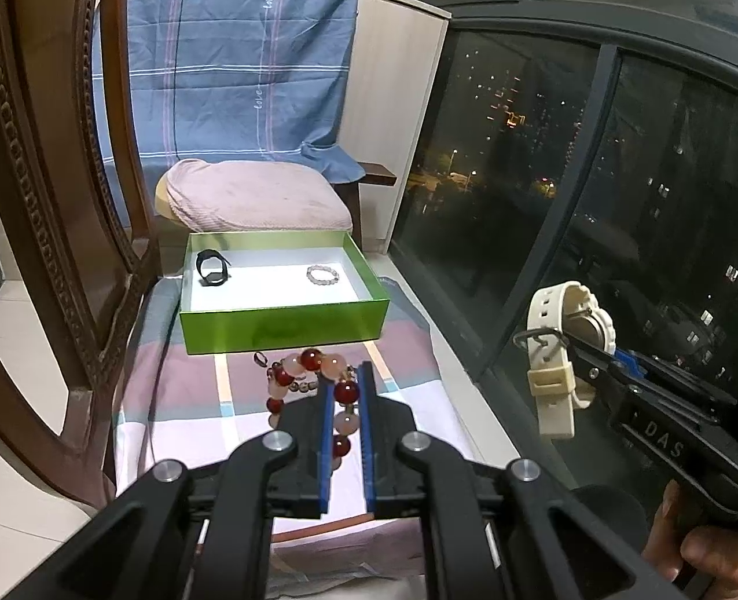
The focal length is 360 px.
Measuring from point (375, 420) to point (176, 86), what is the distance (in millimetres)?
1199

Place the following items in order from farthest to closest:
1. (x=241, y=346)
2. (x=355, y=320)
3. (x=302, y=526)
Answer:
(x=355, y=320) > (x=241, y=346) > (x=302, y=526)

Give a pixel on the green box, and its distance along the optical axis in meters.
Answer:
(285, 322), 0.436 meters

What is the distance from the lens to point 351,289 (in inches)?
23.65

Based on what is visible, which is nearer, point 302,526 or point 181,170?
point 302,526

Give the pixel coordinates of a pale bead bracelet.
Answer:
(322,275)

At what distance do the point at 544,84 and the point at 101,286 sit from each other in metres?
1.09

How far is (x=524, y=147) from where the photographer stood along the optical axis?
901 mm

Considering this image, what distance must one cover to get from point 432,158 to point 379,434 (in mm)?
1408

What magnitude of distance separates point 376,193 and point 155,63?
100.4 cm

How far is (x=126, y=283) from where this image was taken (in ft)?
1.15

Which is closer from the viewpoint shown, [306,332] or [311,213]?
[306,332]

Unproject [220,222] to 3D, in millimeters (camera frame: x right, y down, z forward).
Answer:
(-259, -134, 573)

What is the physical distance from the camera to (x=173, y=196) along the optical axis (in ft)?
1.89

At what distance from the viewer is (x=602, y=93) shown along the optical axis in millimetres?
587

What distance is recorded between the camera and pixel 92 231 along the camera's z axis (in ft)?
0.87

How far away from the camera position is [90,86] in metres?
0.22

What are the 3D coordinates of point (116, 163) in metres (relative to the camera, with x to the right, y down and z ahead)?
(-0.329, -0.176, 0.352)

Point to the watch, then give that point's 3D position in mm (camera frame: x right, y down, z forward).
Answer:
(547,358), at (97, 32, 175)

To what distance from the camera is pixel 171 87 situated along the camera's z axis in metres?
0.84
